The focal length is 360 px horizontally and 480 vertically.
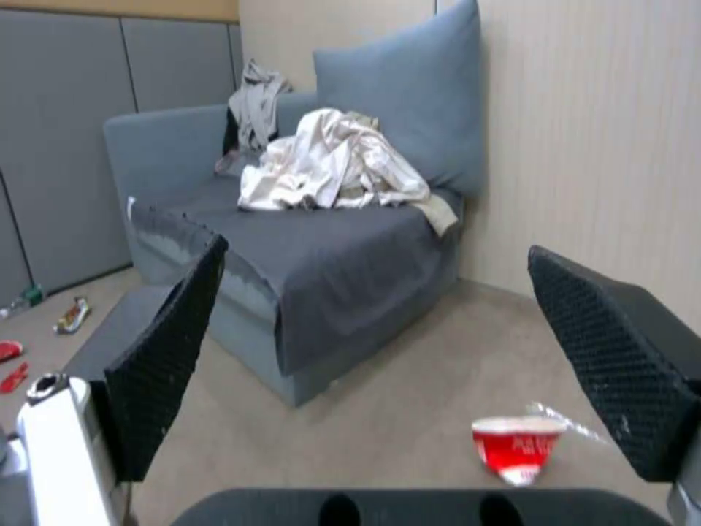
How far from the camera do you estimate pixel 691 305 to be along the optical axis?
0.870m

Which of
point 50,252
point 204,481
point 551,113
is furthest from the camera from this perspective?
point 50,252

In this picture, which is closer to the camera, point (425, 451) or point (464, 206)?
point (425, 451)

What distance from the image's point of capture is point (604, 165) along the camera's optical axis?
933 mm

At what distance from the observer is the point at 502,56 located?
1048 millimetres

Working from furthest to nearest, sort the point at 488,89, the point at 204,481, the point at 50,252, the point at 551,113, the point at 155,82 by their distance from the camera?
the point at 155,82, the point at 50,252, the point at 488,89, the point at 551,113, the point at 204,481

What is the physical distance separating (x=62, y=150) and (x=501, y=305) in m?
1.827

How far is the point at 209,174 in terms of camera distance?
5.799 ft

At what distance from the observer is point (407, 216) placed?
97.0 centimetres

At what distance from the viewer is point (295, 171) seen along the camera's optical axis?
1.105 meters

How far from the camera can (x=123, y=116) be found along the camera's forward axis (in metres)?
1.548

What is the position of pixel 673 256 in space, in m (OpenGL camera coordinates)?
(0.807, 0.019, -0.875)

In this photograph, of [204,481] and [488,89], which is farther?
[488,89]

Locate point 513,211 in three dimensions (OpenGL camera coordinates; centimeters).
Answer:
(51.7, 13.0, -111.9)

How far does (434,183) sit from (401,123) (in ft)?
0.587

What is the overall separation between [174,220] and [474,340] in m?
0.929

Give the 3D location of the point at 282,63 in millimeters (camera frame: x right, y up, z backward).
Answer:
(-337, 754, -1752)

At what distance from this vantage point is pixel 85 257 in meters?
1.638

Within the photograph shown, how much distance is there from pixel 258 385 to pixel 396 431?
374 millimetres

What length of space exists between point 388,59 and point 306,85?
638 mm

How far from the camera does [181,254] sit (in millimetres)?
1102

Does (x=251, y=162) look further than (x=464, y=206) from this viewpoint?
Yes

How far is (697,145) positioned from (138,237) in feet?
5.984
